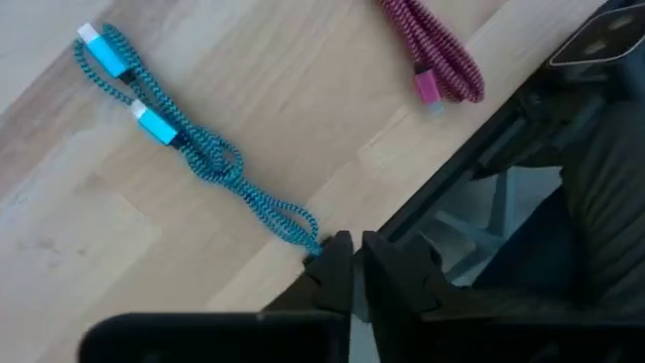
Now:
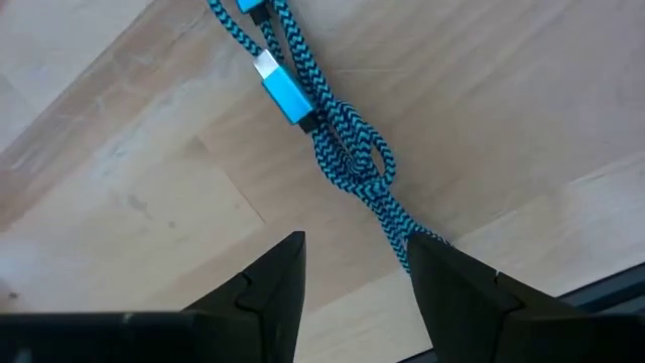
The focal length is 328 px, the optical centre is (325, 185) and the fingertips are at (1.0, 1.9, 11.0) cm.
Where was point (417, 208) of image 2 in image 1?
[272, 189]
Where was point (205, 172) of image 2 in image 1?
[104, 200]
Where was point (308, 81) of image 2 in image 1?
[172, 116]
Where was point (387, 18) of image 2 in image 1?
[217, 69]
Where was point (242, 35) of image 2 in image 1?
[117, 93]
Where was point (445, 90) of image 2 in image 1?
[268, 106]
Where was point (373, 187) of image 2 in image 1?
[231, 176]
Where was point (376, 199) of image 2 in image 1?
[237, 185]
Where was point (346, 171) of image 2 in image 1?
[212, 170]
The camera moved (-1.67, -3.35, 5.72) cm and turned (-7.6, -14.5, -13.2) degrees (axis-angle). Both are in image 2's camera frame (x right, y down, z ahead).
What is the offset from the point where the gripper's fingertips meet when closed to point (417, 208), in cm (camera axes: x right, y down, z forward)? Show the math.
In image 1: (272, 189)
Lens distortion: small
Corrected for the turn = (272, 189) rotated by (7.6, 14.5, 13.2) degrees = (360, 143)
Shift in y = 143 - 208 = -65 px
Pixels from centre = 143 - 185 = -42 px
Depth = (focal length * move down - pixels from centre * move ahead) / shift = (328 * (-3.35) - (-42) * 5.72) / (-65) = (-1098.8 - (-240.24)) / (-65) = -858.56 / (-65) = 13.2 cm
Right of the camera = (x - centre x) * depth / focal length = (417 - 325) * 13.2 / 328 = 3.7 cm
Down from the camera = (y - centre y) * depth / focal length = (208 - 185) * 13.2 / 328 = 0.9 cm
Offset = (right, down, depth) - fingertips = (3.7, 0.9, 13.2) - (1.0, 1.9, 11.0) = (2.7, -1.0, 2.2) cm
Is that point where the fingertips would close? no
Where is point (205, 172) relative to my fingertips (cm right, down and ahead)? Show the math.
In image 1: (104, 200)
Lens distortion: small
Corrected for the turn = (104, 200) rotated by (7.6, 14.5, 13.2) degrees = (214, 121)
Shift in y = 121 - 172 = -51 px
Pixels from centre = 121 - 185 = -64 px
Depth = (focal length * move down - pixels from centre * move ahead) / shift = (328 * (-3.35) - (-64) * 5.72) / (-51) = (-1098.8 - (-366.08)) / (-51) = -732.72 / (-51) = 14.4 cm
Right of the camera = (x - centre x) * depth / focal length = (205 - 325) * 14.4 / 328 = -5.3 cm
Down from the camera = (y - centre y) * depth / focal length = (172 - 185) * 14.4 / 328 = -0.6 cm
Offset = (right, down, depth) - fingertips = (-5.3, -0.6, 14.4) - (1.0, 1.9, 11.0) = (-6.3, -2.5, 3.4) cm
Is that point where the fingertips would close? no
